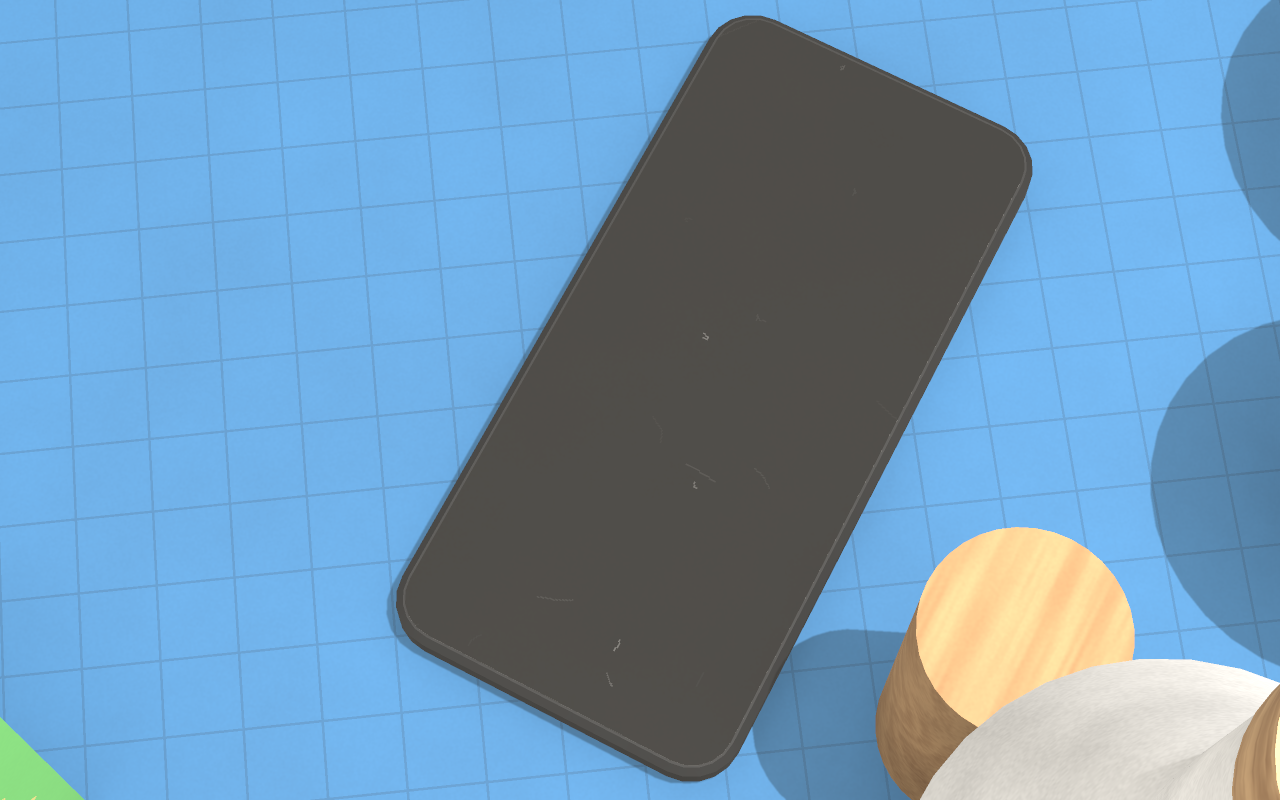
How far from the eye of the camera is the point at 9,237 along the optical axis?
0.57 m

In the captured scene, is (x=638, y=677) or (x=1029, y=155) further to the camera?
(x=1029, y=155)

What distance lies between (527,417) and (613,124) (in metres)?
0.07

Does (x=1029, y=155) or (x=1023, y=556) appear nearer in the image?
(x=1023, y=556)

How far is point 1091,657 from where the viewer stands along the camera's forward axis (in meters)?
0.46

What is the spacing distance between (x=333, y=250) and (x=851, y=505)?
0.410 ft

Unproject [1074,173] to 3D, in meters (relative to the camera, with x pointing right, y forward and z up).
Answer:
(0.095, 0.575, 0.049)

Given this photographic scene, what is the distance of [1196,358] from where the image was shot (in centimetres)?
56.1

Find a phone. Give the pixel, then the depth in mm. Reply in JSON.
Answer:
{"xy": [715, 397], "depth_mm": 549}

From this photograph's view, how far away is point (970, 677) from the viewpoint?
1.501ft

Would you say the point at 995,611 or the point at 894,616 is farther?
the point at 894,616

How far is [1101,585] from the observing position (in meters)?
0.46

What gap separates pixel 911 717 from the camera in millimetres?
486

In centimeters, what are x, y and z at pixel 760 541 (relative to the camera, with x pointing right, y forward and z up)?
(2.5, 53.8, -2.9)

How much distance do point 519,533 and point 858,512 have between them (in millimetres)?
70

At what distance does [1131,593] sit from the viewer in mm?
544

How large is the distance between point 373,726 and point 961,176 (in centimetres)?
17.1

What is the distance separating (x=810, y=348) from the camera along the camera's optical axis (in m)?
0.55
